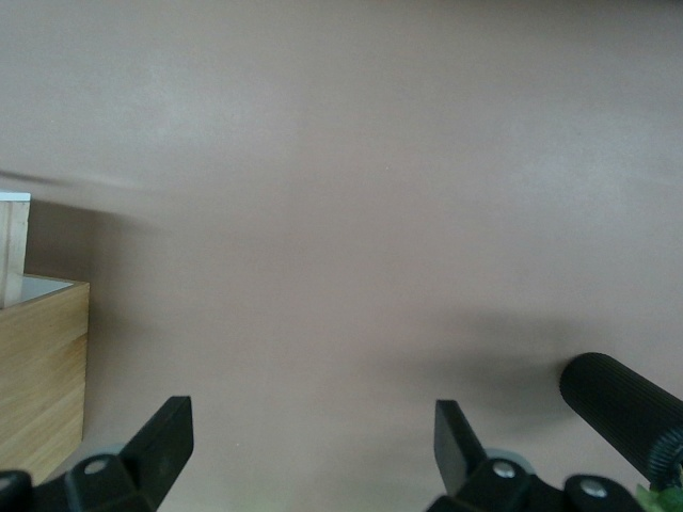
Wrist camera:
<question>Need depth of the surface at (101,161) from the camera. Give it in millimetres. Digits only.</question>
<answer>554</answer>
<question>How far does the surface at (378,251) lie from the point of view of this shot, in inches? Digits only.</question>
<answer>22</answer>
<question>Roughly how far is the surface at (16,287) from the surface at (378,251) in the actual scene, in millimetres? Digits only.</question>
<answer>435</answer>
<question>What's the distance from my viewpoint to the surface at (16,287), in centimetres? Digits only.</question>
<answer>47</answer>
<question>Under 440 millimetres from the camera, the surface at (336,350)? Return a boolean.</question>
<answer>False</answer>
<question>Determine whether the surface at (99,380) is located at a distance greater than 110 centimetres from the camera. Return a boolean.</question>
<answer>False</answer>
